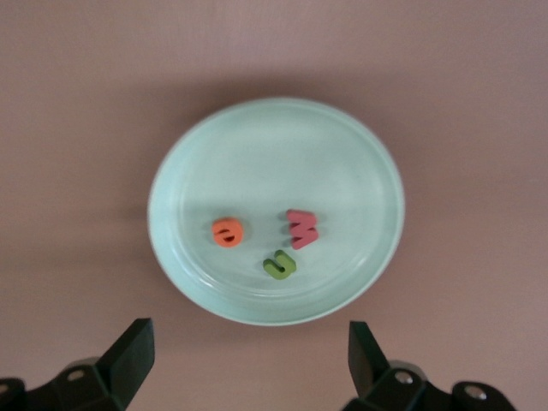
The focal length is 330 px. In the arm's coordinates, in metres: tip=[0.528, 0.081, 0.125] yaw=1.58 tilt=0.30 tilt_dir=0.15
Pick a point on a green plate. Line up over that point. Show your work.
Green plate: pixel (274, 137)
Going straight down, the gripper lands at: (254, 216)
Error right in the picture ~ 0.018 m
Error up in the picture ~ 0.067 m
Picture right, in the arm's axes = (cos(yaw), sin(yaw)) = (cos(1.58), sin(1.58)) = (-0.009, 1.000)
Picture up, in the arm's axes = (-sin(yaw), cos(yaw)) = (-1.000, -0.009)
Move = error right * picture right + error up * picture up = 0.018 * (-0.009, 1.000) + 0.067 * (-1.000, -0.009) = (-0.067, 0.017) m
Target = tip + move = (0.528, 0.081) + (-0.067, 0.017) = (0.461, 0.098) m
Distance to move = sqrt((-0.067)**2 + 0.017**2) = 0.069 m
Lined up already (within 0.02 m)? 0.069 >= 0.02, so no
